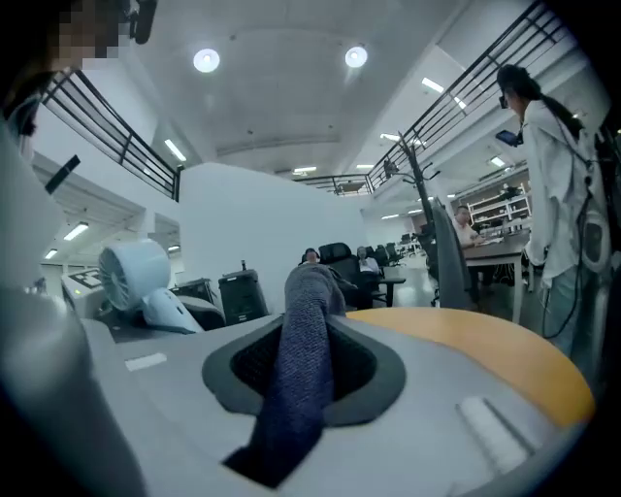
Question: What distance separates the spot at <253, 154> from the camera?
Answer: The spot at <253, 154> sits 4.813 m from the camera.

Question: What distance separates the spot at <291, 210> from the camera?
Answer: The spot at <291, 210> sits 2.657 m from the camera.

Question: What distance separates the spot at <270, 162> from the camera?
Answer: The spot at <270, 162> sits 5.421 m from the camera.

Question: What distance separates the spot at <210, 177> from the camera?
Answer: The spot at <210, 177> sits 2.382 m from the camera.

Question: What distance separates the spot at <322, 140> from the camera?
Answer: The spot at <322, 140> sits 4.685 m from the camera.

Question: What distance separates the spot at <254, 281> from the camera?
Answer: The spot at <254, 281> sits 1.846 m from the camera.

